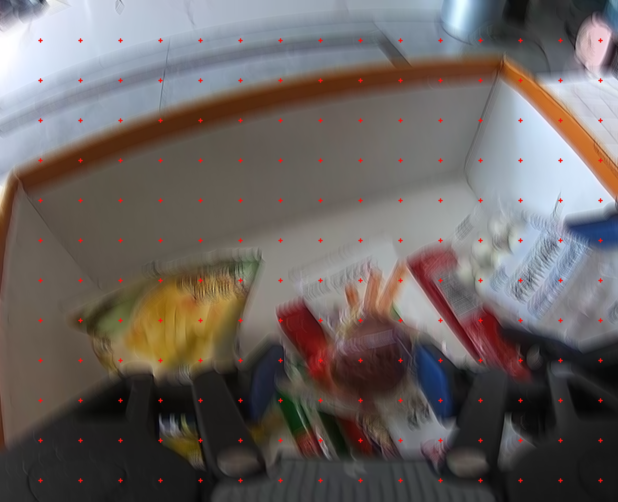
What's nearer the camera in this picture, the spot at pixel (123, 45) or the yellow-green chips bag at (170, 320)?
the yellow-green chips bag at (170, 320)
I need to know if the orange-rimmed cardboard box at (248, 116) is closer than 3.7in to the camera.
no
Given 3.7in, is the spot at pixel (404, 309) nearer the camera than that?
no
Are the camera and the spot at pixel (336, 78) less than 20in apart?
yes
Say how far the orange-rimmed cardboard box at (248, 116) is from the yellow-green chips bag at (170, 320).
4.0in
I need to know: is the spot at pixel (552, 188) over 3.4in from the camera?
yes
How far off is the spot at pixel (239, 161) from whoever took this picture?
7.8in
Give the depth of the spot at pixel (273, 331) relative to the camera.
8.6in
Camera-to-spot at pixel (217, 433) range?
2.8in
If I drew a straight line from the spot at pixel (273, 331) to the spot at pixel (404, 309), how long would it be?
3.0in
